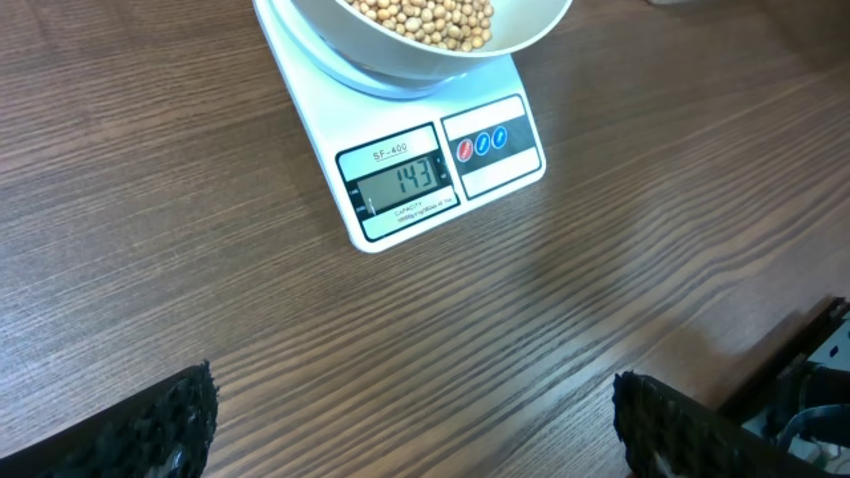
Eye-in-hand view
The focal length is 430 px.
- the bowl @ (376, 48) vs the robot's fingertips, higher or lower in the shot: higher
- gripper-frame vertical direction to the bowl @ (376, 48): up
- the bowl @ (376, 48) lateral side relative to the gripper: left
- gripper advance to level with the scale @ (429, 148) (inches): 7.7
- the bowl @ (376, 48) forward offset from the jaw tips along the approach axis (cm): 13.8
